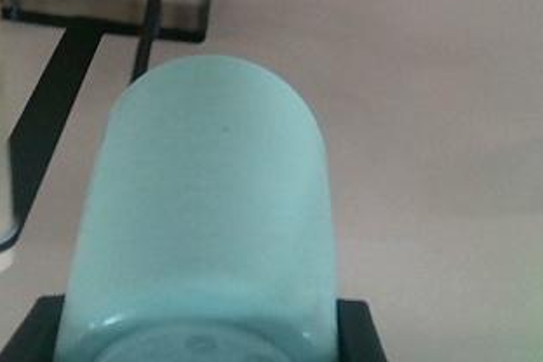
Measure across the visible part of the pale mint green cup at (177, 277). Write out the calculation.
Actual size ~ 5.3 cm
Edge pixels: (72, 277), (335, 277)
Size in pixels = 335 - 72 = 263 px
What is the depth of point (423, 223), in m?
0.46
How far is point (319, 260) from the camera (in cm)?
13.8
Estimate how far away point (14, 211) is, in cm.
24.0
